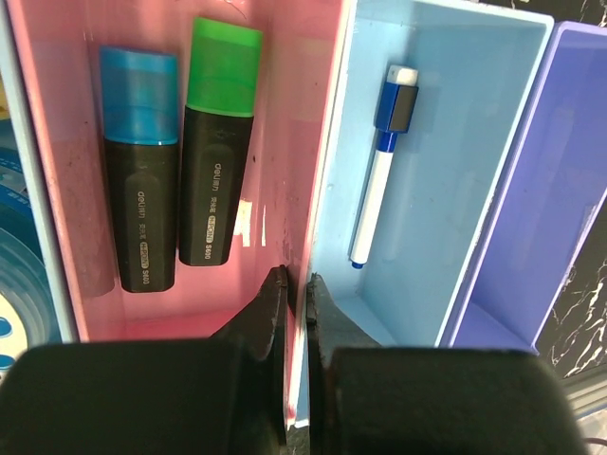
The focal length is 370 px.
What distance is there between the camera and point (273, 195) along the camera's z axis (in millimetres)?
157

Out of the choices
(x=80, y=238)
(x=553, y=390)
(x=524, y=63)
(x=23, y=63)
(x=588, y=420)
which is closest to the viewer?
(x=553, y=390)

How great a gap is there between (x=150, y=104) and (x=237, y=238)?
0.252ft

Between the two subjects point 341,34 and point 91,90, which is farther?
point 91,90

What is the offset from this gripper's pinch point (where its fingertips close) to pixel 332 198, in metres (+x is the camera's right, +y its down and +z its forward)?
(0.017, -0.038, 0.061)

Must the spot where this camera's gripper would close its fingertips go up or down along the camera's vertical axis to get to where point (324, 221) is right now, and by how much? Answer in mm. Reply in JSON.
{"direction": "up", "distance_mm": 25}

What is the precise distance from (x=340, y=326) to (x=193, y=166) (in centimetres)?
9.8

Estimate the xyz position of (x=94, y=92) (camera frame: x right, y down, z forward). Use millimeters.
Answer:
(-79, -52, 138)

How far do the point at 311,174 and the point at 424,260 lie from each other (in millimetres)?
105

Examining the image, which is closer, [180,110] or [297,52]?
[297,52]

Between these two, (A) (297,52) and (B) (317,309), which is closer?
(B) (317,309)

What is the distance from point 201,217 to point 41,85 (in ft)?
0.261

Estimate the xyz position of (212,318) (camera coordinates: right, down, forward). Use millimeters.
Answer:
(-51, 49, 205)

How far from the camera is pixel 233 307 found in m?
0.210

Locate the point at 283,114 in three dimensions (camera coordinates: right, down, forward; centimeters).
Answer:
(-0.8, -4.5, 14.1)

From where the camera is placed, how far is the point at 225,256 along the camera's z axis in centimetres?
17.9

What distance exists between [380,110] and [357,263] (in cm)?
9.1

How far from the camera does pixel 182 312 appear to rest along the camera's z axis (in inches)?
7.96

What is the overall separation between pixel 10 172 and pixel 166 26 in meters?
0.082

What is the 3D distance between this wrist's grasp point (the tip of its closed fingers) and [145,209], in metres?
0.070

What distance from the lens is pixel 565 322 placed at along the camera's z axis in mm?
371

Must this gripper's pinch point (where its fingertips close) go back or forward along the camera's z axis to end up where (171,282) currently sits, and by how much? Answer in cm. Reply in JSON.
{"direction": "forward", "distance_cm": 2.8}

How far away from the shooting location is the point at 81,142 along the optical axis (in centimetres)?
12.3

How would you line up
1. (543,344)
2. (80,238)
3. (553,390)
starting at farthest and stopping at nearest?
(543,344) > (80,238) > (553,390)

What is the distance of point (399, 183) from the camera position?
204mm

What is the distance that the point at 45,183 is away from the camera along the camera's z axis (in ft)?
0.337

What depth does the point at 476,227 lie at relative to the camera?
0.543 ft
